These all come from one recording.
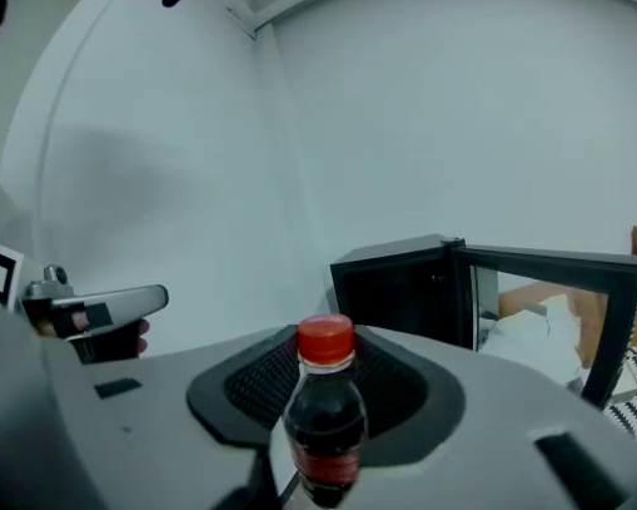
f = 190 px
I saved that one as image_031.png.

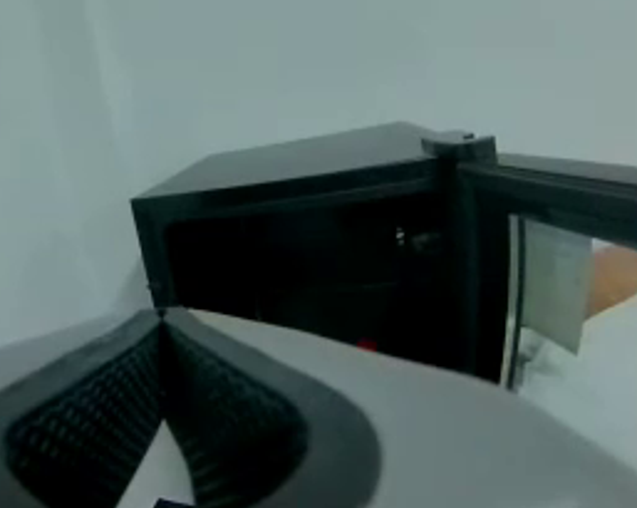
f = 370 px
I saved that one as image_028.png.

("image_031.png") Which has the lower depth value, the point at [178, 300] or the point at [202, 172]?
the point at [178, 300]
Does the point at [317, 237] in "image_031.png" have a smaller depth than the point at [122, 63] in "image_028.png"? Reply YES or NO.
NO
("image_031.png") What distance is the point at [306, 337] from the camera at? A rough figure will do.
4 inches
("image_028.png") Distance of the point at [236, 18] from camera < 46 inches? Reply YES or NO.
YES
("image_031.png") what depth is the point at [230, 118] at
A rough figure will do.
26 inches
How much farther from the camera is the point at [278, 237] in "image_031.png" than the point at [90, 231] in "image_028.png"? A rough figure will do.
7 inches
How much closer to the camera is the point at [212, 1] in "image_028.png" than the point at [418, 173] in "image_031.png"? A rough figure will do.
5 inches
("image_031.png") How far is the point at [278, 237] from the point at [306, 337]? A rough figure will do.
31 inches
